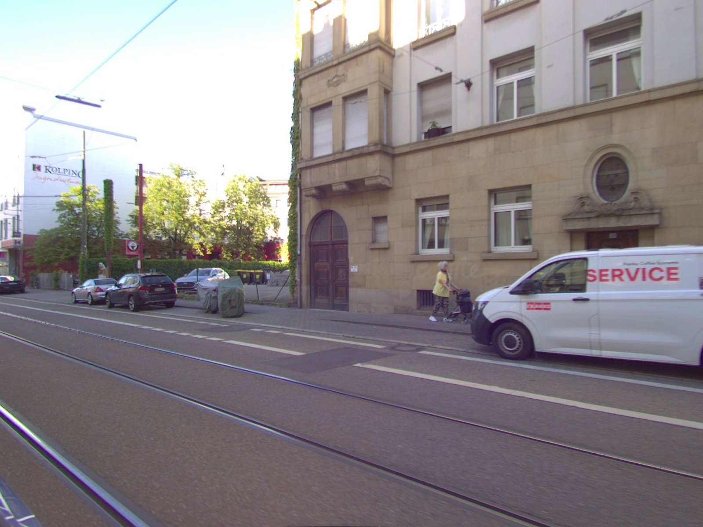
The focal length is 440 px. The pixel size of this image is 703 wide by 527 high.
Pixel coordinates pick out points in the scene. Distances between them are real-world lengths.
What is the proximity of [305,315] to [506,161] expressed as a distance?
777 cm

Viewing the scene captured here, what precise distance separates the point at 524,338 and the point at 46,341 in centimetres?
1027

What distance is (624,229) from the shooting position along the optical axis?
35.1 ft

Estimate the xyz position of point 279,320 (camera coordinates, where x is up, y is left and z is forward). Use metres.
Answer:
(-1.75, 2.26, 13.77)

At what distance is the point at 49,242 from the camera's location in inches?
1554

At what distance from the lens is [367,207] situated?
15110mm

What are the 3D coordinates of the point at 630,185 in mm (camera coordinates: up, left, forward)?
(1787, -6550, 10518)

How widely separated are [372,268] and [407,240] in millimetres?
1638

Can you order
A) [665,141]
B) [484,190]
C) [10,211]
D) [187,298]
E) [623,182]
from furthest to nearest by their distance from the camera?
[10,211], [187,298], [484,190], [623,182], [665,141]

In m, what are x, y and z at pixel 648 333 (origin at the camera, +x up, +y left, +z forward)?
(-1.03, -4.45, 6.72)

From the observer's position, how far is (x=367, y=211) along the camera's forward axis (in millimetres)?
15125

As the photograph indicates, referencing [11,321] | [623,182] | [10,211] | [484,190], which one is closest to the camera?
[623,182]

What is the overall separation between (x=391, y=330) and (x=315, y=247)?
21.8ft

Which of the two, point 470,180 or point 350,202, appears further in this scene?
point 350,202

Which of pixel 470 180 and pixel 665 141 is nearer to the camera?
pixel 665 141

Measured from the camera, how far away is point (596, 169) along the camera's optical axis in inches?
434

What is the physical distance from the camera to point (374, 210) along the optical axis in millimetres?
14917

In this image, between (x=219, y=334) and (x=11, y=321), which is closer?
(x=219, y=334)

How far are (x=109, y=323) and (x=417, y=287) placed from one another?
9795 mm

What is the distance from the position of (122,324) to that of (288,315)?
5191 millimetres

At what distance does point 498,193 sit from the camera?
13.0 m

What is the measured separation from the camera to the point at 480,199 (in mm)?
12533

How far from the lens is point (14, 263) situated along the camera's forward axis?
46.1 meters
